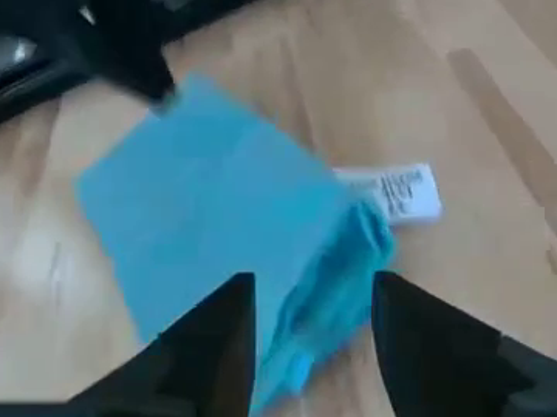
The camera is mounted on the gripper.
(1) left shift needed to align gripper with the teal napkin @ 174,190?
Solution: Yes.
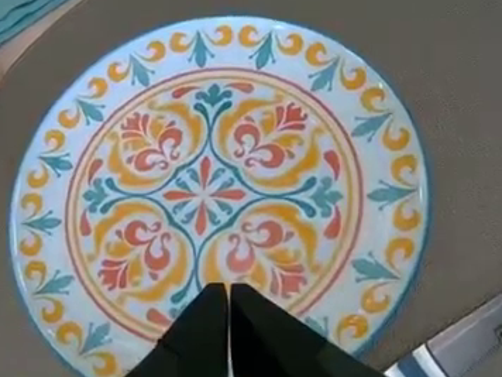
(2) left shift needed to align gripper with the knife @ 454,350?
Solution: No.
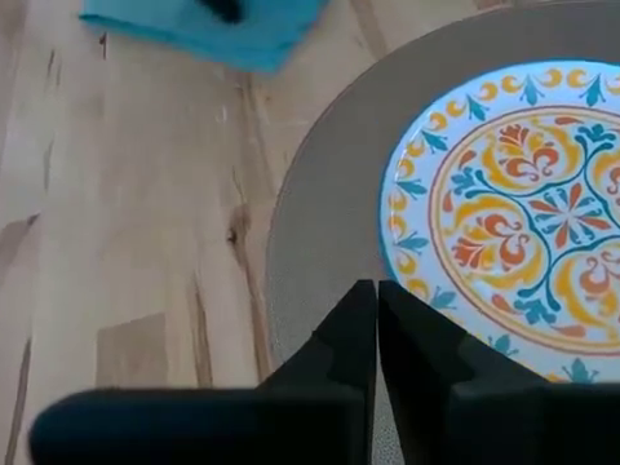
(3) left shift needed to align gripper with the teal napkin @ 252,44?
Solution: Yes.
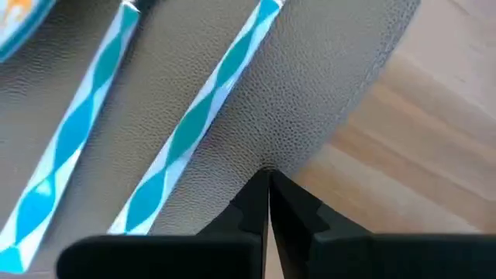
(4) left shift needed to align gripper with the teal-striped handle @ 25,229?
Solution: Yes.
